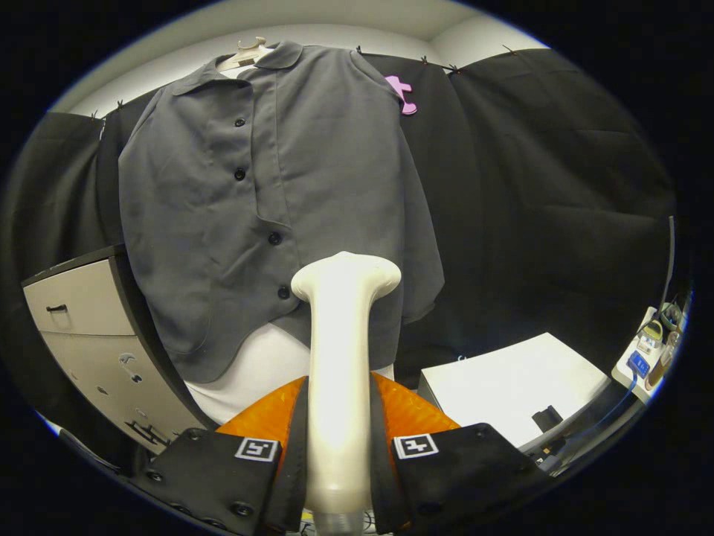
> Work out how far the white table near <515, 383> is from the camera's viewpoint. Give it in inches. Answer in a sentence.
The z-distance from the camera to the white table near <515, 383> is 21.9 inches.
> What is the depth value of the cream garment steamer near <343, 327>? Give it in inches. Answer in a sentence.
The cream garment steamer near <343, 327> sits 5.4 inches from the camera.
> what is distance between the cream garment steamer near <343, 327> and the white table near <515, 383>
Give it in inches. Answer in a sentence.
The white table near <515, 383> lies at a distance from the cream garment steamer near <343, 327> of about 29.6 inches.
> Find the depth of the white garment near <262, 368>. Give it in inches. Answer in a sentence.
Seen from the camera, the white garment near <262, 368> lies at a depth of 12.1 inches.
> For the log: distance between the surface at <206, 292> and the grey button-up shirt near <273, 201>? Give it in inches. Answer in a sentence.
The estimated distance from the grey button-up shirt near <273, 201> to the surface at <206, 292> is 6.5 inches.
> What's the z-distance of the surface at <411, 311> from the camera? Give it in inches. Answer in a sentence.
The surface at <411, 311> has a depth from the camera of 14.3 inches.
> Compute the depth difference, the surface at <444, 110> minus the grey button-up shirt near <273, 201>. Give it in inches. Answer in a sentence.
Relative to the grey button-up shirt near <273, 201>, the surface at <444, 110> is further back by 22.9 inches.
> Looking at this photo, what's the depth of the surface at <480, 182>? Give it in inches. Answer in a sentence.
The distance from the camera to the surface at <480, 182> comes out to 37.0 inches.
